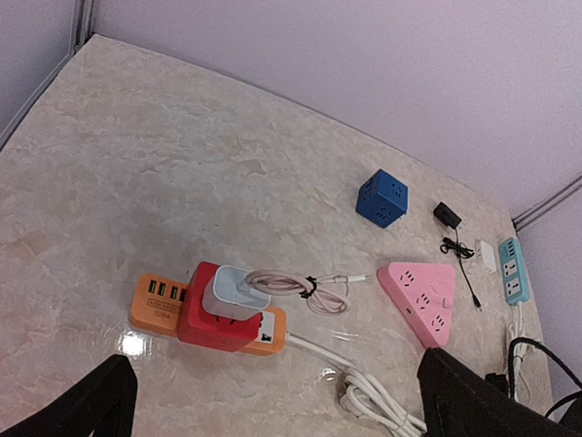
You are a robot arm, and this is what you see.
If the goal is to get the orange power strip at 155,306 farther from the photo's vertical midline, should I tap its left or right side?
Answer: right
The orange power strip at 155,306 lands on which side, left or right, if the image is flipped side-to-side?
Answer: right
